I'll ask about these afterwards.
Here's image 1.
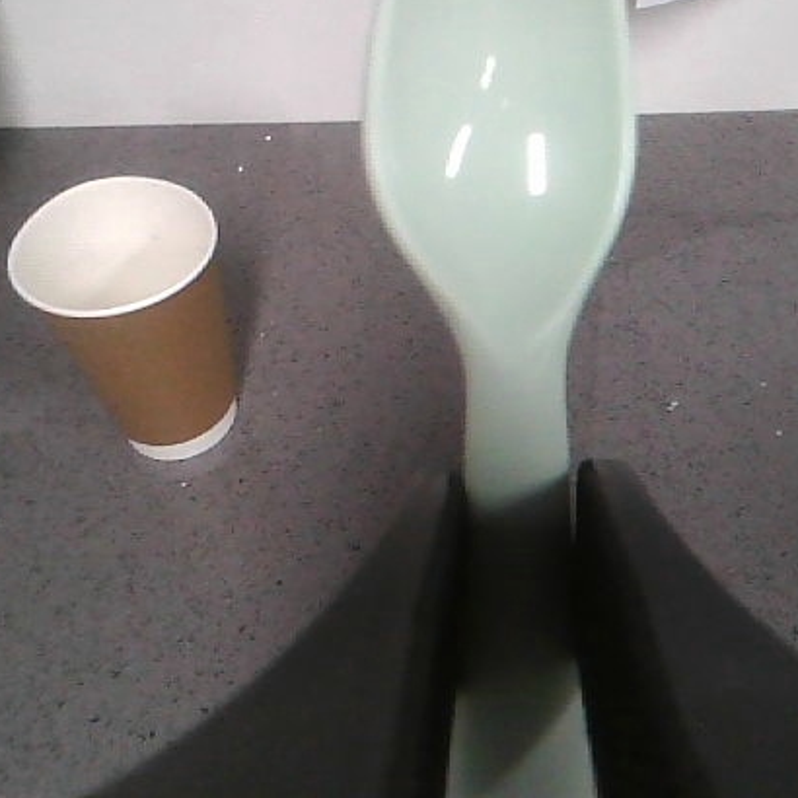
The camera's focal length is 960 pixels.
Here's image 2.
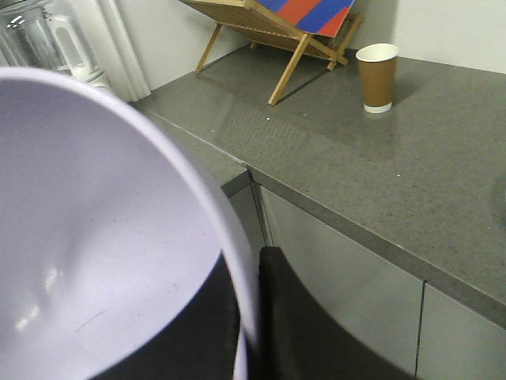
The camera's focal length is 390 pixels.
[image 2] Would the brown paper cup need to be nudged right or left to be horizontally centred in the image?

left

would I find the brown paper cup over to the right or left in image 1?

left

